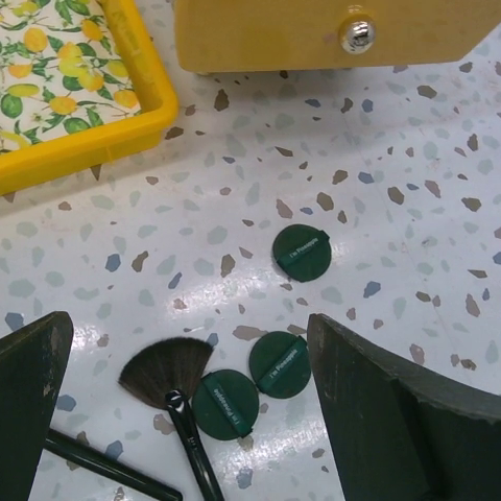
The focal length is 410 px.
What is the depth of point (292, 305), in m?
0.345
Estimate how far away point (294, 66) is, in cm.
28.7
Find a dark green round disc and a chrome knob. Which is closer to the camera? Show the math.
Dark green round disc: at (227, 406), depth ~ 30.7 cm
Chrome knob: at (358, 36), depth ~ 25.2 cm
Comparison: 25.2 < 30.7
Closer: chrome knob
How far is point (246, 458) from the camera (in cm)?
30.9
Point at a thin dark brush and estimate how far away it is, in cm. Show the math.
Pixel: (170, 364)
Edges: (148, 404), (177, 338)
Span in pixels = sqrt((177 - 148)**2 + (404 - 338)**2) = 72 px
Physical span ~ 5.4 cm
Distance = focal length * physical span / span in pixels = 410 * 5.4 / 72 = 30.8 cm
